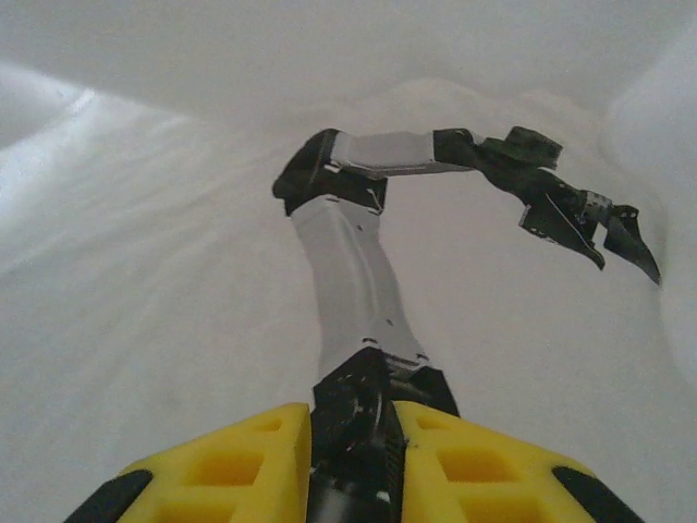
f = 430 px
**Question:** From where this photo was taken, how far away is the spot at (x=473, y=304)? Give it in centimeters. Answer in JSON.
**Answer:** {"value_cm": 20.3}

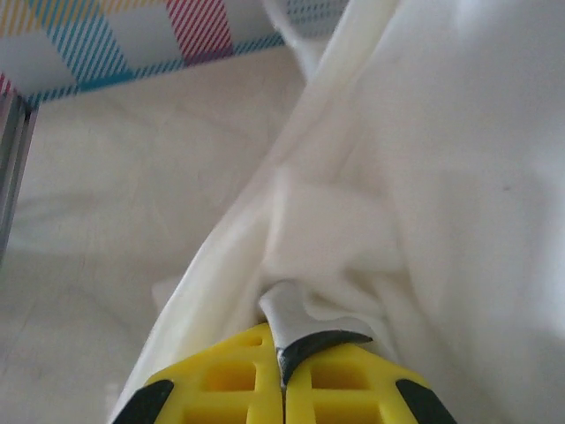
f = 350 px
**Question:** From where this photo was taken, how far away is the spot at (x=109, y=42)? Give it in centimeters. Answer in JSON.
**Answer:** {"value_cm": 52.3}

